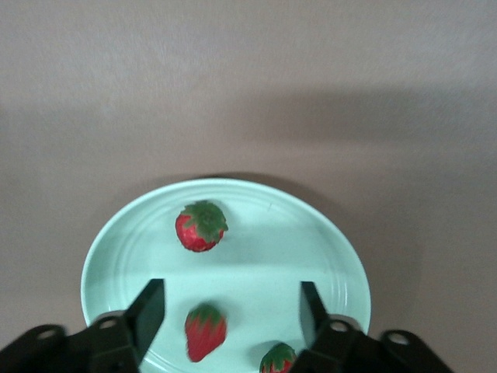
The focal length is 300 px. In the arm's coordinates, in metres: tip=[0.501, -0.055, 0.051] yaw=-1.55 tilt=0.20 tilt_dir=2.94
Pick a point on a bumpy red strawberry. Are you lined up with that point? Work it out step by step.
Bumpy red strawberry: at (280, 357)
Where the gripper would land: (239, 255)
Gap right in the picture ≈ 0.029 m
Gap up in the picture ≈ -0.080 m
Picture right, in the arm's axes = (cos(yaw), sin(yaw)) = (cos(-1.55), sin(-1.55)) = (0.021, -1.000)
Picture up, in the arm's axes = (-sin(yaw), cos(yaw)) = (1.000, 0.021)
Move = gap right × picture right + gap up × picture up = 0.029 × (0.021, -1.000) + (-0.080) × (1.000, 0.021) = (-0.079, -0.031) m
Target = tip + move = (0.501, -0.055) + (-0.079, -0.031) = (0.422, -0.086) m
Length of the move = √((-0.079)² + (-0.031)²) = 0.085 m
Lined up (within 0.02 m)? 0.085 ≥ 0.02, so no
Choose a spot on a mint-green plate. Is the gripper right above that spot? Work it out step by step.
Mint-green plate: at (280, 244)
Where the gripper would land: (239, 255)
Gap right in the picture ≈ 0.029 m
Gap up in the picture ≈ 0.009 m
Picture right, in the arm's axes = (cos(yaw), sin(yaw)) = (cos(-1.55), sin(-1.55)) = (0.021, -1.000)
Picture up, in the arm's axes = (-sin(yaw), cos(yaw)) = (1.000, 0.021)
Move = gap right × picture right + gap up × picture up = 0.029 × (0.021, -1.000) + 0.009 × (1.000, 0.021) = (0.010, -0.029) m
Target = tip + move = (0.501, -0.055) + (0.010, -0.029) = (0.511, -0.084) m
Length of the move = √(0.010² + (-0.029)²) = 0.031 m
Lined up (within 0.02 m)? 0.031 ≥ 0.02, so no
